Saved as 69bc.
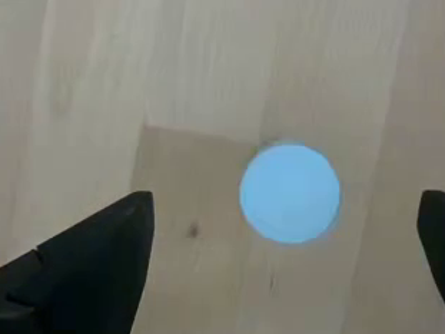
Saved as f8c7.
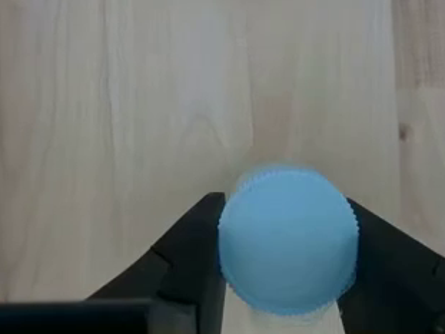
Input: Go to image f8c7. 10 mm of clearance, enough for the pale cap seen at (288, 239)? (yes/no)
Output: no
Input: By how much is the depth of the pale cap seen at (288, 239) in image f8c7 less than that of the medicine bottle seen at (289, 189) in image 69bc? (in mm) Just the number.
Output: 38
